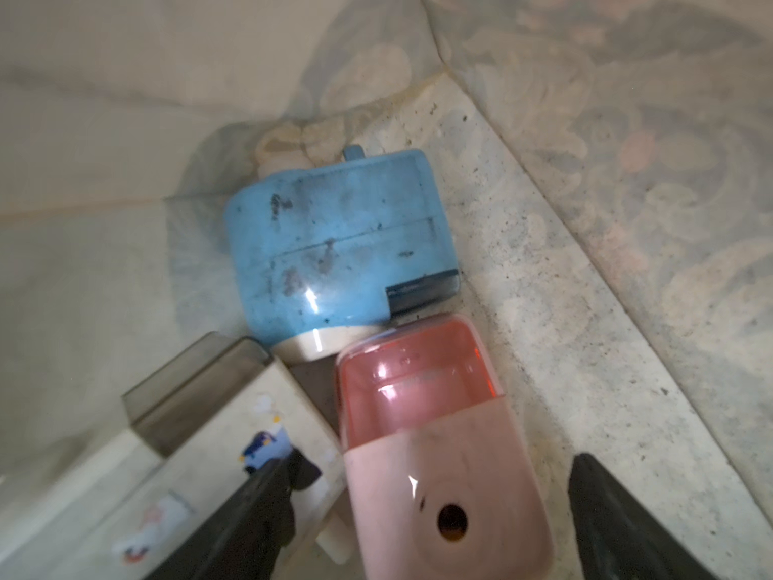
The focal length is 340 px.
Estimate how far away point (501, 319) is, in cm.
16.8
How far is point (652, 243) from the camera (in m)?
0.137
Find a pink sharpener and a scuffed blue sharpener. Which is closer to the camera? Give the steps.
Pink sharpener: at (450, 512), depth ≈ 9.4 cm
Scuffed blue sharpener: at (342, 249), depth ≈ 12.1 cm
Compare the depths: 9.4 < 12.1
Answer: pink sharpener
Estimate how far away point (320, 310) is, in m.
0.117
